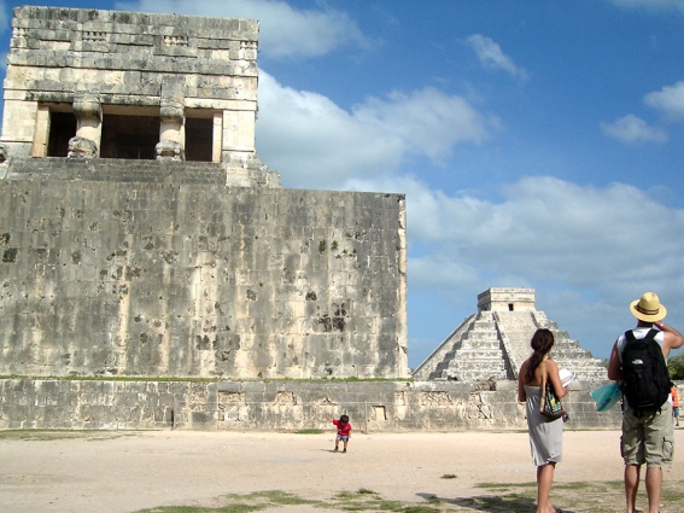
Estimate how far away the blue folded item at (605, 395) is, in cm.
549.2
